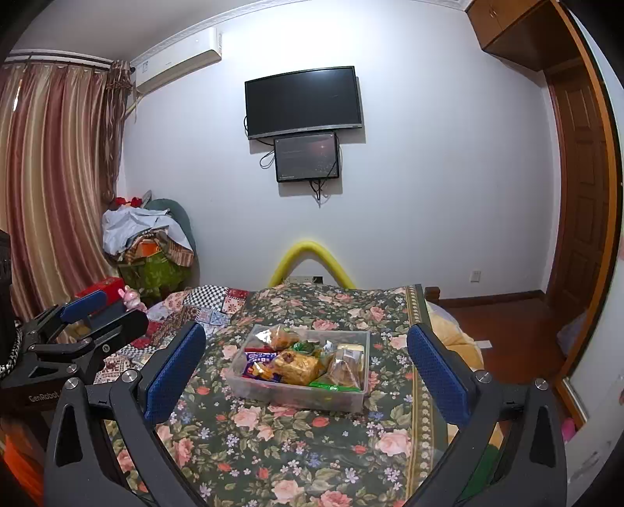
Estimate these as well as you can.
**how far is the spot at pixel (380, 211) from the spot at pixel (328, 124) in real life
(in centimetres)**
63.2 centimetres

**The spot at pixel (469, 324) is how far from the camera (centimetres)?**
138.0 centimetres

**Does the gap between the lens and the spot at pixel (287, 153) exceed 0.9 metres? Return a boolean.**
true

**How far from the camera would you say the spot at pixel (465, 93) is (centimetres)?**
107.3 centimetres

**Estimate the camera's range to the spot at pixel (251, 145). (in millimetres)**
1474 millimetres

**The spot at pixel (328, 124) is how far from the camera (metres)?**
1.286 metres

